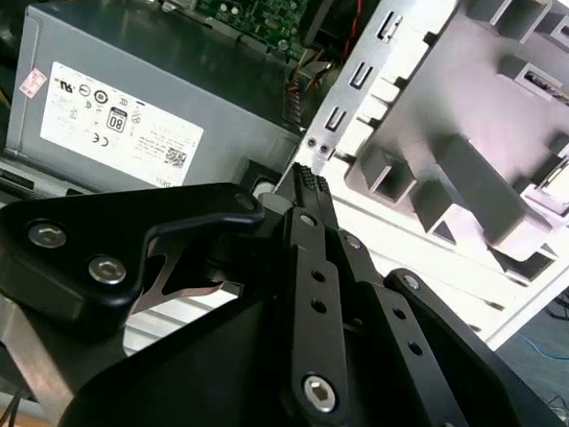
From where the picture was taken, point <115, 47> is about 19.1 cm away.
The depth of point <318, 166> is 20.4 cm.
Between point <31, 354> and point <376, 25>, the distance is 16.4 cm.
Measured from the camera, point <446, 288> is 46.5 cm away.
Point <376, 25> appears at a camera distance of 17.0 cm.
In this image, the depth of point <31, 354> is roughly 7.0 cm.
